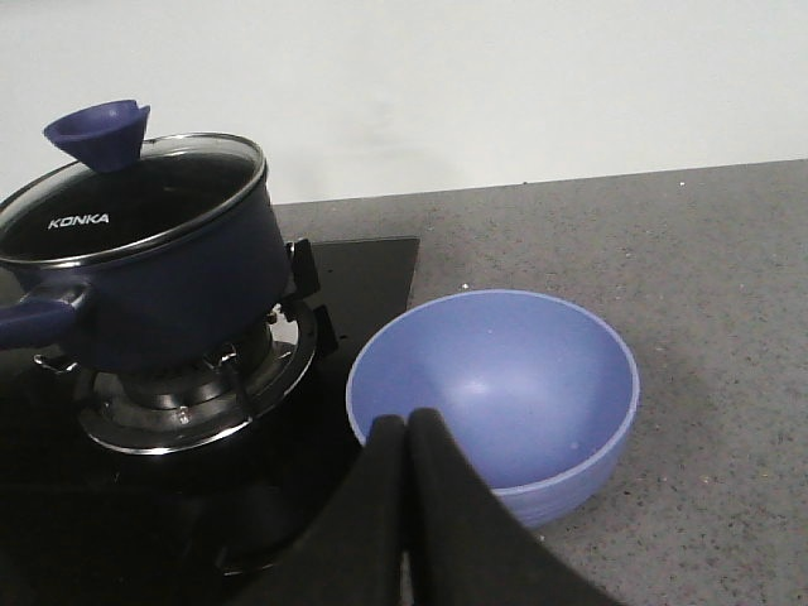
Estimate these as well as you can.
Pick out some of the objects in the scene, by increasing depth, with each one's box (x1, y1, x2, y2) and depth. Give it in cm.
1. dark blue cooking pot: [0, 101, 289, 372], 33.2 cm
2. blue plastic bowl: [44, 100, 150, 173], 37.3 cm
3. blue plastic bowl: [346, 290, 639, 526], 37.9 cm
4. black gas stove: [0, 239, 418, 606], 38.2 cm

